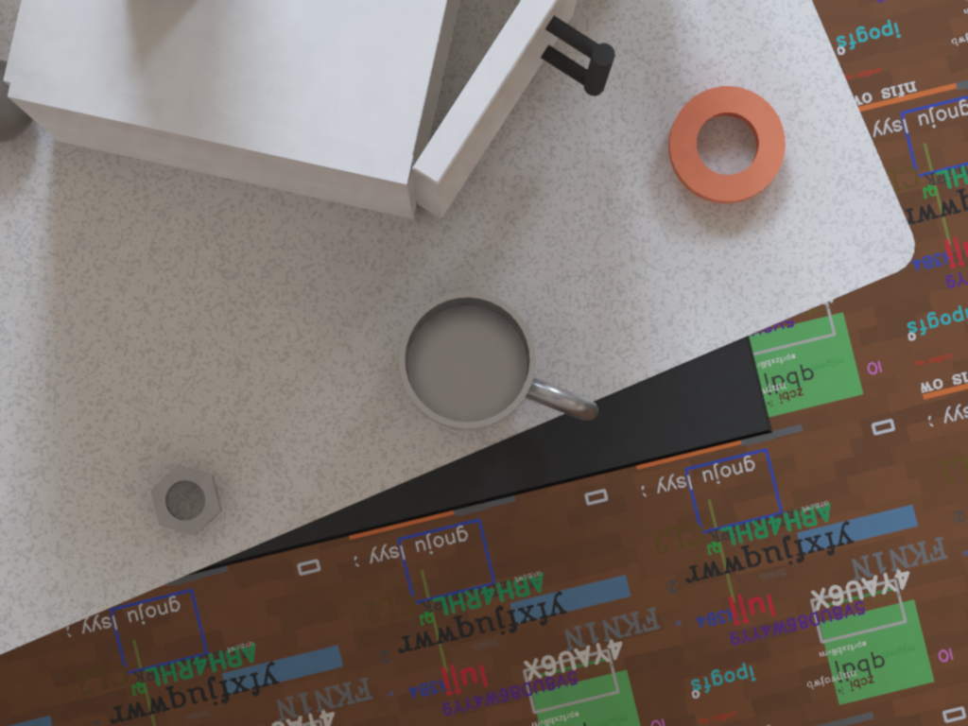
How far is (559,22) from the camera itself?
1.918 m

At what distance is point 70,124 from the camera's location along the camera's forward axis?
6.411ft

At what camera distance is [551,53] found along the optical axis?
6.694 ft

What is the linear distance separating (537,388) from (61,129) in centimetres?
26.7

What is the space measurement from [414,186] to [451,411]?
0.147m

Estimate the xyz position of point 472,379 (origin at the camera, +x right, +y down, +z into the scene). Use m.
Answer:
(-0.006, 0.008, 2.088)

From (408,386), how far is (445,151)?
0.580 feet

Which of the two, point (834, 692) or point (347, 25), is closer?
point (347, 25)

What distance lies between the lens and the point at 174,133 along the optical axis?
6.128ft

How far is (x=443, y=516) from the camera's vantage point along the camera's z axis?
109.55 inches

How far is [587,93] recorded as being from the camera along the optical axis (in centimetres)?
205.0

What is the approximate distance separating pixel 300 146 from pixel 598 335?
0.282m

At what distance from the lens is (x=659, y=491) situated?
2784mm

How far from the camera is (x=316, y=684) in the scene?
277.8 cm

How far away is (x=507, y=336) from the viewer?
82.23 inches

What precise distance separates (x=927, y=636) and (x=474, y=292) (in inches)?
34.00

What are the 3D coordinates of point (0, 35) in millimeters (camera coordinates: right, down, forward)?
(-249, -169, 2097)

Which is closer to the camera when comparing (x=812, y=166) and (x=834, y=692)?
(x=812, y=166)

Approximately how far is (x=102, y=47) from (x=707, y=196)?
1.188ft

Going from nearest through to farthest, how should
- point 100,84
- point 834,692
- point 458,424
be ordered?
point 100,84, point 458,424, point 834,692

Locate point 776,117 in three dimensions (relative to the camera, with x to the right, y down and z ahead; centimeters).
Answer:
(14.9, -12.5, 207.8)

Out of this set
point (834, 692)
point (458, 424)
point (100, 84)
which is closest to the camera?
point (100, 84)
